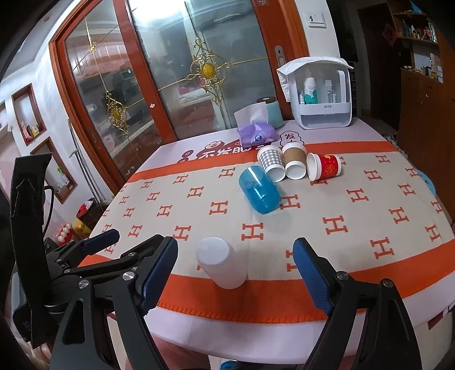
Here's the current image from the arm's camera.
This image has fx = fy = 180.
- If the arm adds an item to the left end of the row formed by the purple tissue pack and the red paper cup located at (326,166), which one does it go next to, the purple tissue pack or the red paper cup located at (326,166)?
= the purple tissue pack
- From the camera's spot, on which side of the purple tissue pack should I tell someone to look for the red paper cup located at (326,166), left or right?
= right
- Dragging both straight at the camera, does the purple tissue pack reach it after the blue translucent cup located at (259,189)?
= yes
